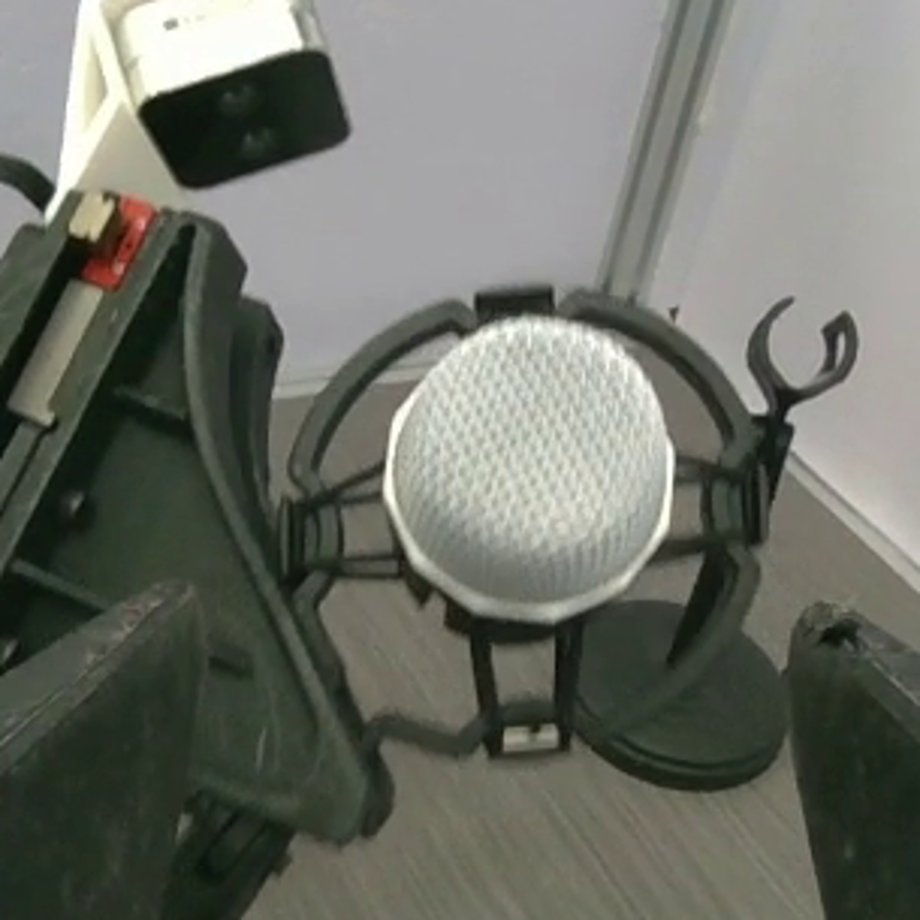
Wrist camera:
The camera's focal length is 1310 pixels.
Prompt: In the real world, how wide is the white microphone at pixel (526,481)?
a. 7.3 cm
b. 11.2 cm
c. 3.1 cm
d. 4.8 cm
Response: d

